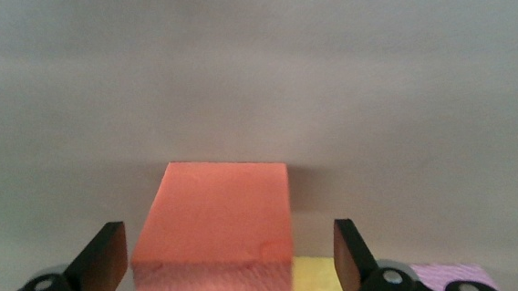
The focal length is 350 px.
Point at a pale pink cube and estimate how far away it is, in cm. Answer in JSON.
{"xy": [449, 274], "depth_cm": 20.1}
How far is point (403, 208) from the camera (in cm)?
19.0
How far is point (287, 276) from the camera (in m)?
0.124
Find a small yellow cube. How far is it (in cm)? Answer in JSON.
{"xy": [318, 281], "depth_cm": 18.9}
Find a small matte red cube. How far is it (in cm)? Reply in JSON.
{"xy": [221, 226], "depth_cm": 13.7}
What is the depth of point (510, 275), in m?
0.209
